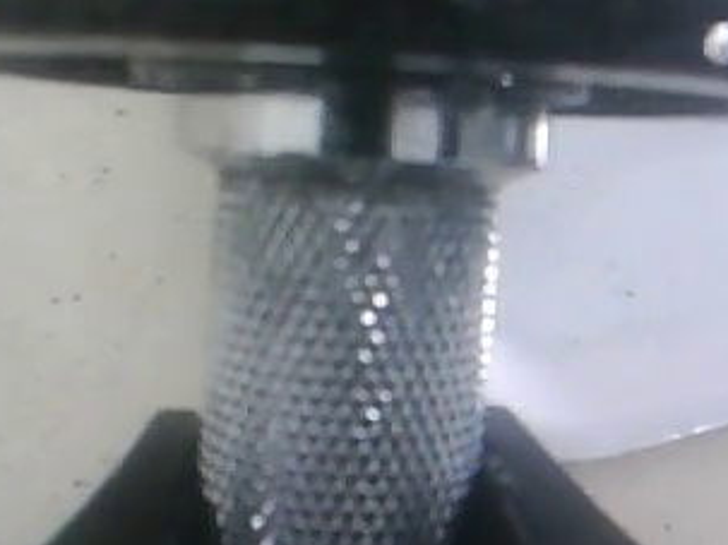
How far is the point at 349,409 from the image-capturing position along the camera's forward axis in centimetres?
9.3

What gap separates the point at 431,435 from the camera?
9.5cm

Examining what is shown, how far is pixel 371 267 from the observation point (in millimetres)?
91

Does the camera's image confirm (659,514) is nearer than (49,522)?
No

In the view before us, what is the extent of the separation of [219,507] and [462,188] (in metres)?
0.033

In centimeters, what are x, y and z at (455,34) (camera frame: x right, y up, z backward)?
(0.5, 1.3, -6.3)

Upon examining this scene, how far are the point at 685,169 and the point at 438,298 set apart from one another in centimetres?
15.9

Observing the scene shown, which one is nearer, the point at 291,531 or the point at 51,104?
the point at 291,531

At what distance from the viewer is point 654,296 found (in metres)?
0.228

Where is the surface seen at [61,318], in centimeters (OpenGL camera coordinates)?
(-4.9, -0.7, -19.3)

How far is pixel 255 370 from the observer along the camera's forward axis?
0.311ft

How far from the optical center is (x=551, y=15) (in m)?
0.063

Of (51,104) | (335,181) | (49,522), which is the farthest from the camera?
(51,104)

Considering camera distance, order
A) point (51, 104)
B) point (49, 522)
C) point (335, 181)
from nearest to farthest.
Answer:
1. point (335, 181)
2. point (49, 522)
3. point (51, 104)

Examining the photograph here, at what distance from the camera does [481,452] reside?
0.337ft

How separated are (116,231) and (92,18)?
13.8 centimetres

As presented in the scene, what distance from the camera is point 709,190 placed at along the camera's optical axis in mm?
239

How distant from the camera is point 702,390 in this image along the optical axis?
225 mm

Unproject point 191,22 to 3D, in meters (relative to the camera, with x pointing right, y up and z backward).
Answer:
(-0.009, 0.014, -0.063)

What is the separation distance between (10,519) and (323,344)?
10.7cm

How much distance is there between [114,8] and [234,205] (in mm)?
33
